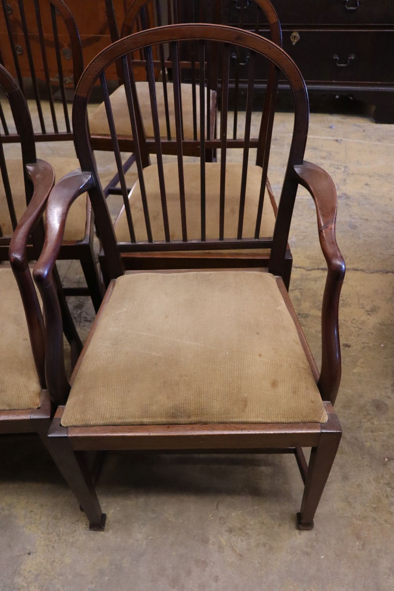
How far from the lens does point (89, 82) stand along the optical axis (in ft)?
3.02

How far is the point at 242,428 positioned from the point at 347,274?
125cm

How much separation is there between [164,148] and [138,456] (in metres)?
1.06

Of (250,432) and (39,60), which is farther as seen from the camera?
(39,60)

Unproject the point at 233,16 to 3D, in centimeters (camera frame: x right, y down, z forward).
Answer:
(24, -185, 291)

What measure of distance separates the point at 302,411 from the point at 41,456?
832mm

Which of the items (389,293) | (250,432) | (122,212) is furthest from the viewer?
(389,293)

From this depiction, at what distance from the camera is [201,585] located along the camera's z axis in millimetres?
1022

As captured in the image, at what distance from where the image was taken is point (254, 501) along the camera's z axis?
1169mm

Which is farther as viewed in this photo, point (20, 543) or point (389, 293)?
point (389, 293)

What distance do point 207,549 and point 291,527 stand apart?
0.22 metres

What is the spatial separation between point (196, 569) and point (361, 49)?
10.2 ft

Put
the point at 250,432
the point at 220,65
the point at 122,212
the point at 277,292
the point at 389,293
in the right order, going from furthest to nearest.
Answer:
1. the point at 220,65
2. the point at 389,293
3. the point at 122,212
4. the point at 277,292
5. the point at 250,432

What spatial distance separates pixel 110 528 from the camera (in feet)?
3.69

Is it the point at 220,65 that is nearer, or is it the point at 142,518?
the point at 142,518

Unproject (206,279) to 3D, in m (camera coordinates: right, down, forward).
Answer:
(0.02, -0.04, 1.09)

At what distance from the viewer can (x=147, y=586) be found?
1023mm

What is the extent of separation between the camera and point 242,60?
305 centimetres

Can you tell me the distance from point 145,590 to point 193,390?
55cm

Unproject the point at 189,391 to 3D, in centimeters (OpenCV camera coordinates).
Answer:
(-1, 18, 84)

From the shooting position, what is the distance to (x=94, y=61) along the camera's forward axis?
35.9 inches

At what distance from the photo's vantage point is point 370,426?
1.34 m

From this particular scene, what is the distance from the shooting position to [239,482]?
3.98 ft
